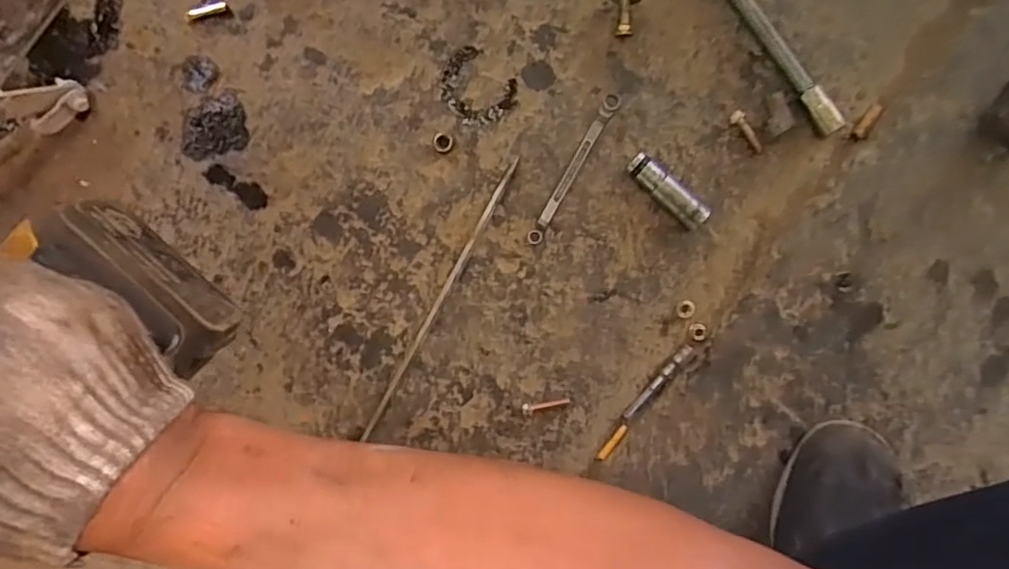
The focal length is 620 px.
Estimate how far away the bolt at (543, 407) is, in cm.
54.5
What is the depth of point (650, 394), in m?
0.533
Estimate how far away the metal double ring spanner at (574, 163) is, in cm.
53.0
